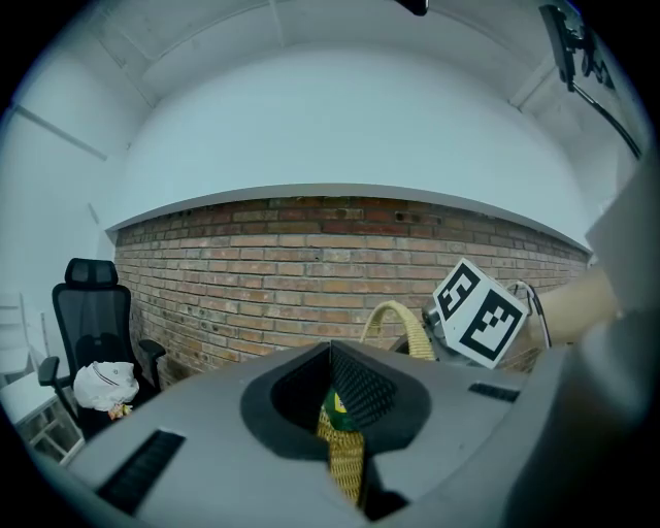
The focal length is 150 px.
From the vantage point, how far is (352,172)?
19.17 inches

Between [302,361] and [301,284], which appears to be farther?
[301,284]

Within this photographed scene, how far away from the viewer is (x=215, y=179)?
0.52m

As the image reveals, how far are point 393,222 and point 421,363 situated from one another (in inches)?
25.06

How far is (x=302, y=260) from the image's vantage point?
619 millimetres

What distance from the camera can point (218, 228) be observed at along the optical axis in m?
0.65

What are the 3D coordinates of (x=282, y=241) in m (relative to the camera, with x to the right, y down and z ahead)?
(-0.192, -0.096, 0.629)

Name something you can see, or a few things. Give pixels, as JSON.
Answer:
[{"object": "basket", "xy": [347, 469]}]

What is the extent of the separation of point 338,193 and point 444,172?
1.420 ft

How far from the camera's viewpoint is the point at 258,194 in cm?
56.1

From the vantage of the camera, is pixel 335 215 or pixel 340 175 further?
pixel 335 215

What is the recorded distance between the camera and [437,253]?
0.59m

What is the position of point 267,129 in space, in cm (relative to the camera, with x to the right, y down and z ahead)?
(-26.2, -58.7, 52.4)

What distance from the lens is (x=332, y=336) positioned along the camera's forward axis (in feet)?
1.93

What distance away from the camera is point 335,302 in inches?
23.56

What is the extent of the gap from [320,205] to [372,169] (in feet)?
0.83

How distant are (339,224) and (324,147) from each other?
0.30 metres

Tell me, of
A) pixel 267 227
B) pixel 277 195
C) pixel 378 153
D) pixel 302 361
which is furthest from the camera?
pixel 267 227
